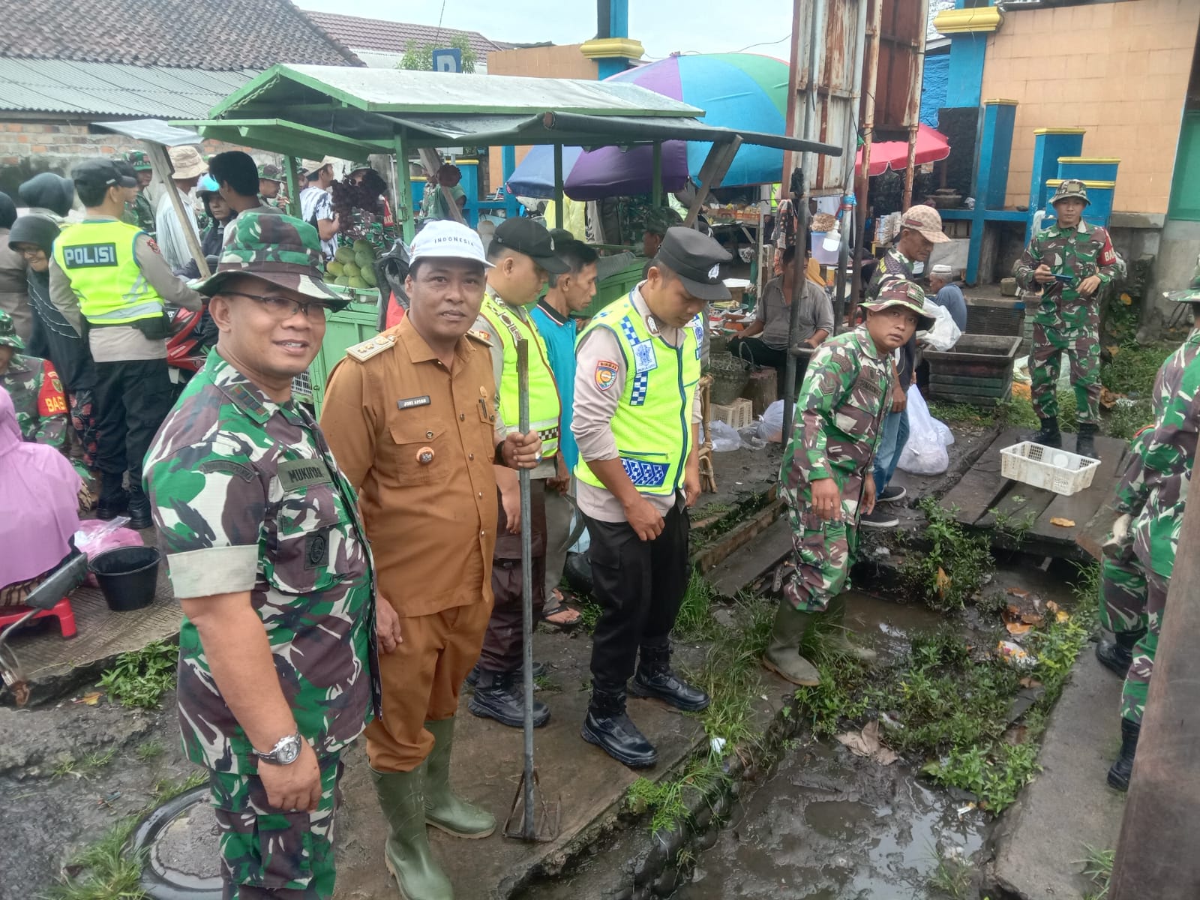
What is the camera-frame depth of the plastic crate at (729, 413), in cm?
732.8
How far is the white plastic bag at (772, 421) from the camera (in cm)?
707.4
